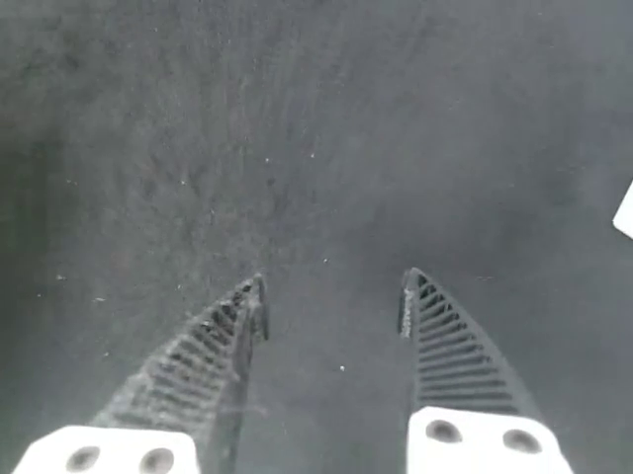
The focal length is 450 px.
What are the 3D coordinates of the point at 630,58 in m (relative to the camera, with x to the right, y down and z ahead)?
(0.168, -0.091, 0.235)

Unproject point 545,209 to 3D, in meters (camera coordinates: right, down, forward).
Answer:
(0.117, -0.010, 0.225)

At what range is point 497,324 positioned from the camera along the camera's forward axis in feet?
0.718

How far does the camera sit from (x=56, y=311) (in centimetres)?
19.2

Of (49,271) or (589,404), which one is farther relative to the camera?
(589,404)

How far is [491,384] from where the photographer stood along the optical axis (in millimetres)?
90

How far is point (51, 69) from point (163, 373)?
6.55 inches

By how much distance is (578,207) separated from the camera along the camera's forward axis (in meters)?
0.227

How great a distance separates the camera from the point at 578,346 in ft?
0.733

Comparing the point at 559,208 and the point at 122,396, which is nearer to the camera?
the point at 122,396

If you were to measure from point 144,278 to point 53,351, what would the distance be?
4.7cm

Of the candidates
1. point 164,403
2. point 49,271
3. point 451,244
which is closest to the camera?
point 164,403

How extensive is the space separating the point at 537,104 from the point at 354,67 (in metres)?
0.095

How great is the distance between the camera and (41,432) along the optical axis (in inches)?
7.45

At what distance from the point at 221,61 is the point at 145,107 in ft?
0.130

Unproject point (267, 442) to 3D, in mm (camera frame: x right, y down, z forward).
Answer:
(-19, 94, 200)

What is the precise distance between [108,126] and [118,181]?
2.4 centimetres

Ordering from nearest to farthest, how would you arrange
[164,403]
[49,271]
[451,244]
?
[164,403] → [49,271] → [451,244]

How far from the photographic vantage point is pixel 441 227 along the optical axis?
0.713 feet

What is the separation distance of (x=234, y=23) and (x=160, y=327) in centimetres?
14.2

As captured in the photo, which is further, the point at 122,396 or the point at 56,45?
the point at 56,45

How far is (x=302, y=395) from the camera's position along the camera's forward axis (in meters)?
0.203

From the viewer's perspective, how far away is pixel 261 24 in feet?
0.688
